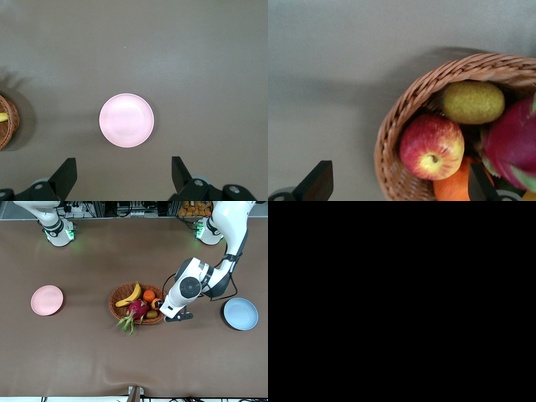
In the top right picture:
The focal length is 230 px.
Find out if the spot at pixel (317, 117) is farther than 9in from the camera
Yes.
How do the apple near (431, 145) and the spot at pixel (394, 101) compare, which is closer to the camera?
The apple near (431, 145).
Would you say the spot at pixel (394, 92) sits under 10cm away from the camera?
No.
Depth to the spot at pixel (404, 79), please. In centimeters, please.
29.1cm.
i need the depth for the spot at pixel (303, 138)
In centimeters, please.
32.9cm.
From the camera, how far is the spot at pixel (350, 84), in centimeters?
29.8cm.
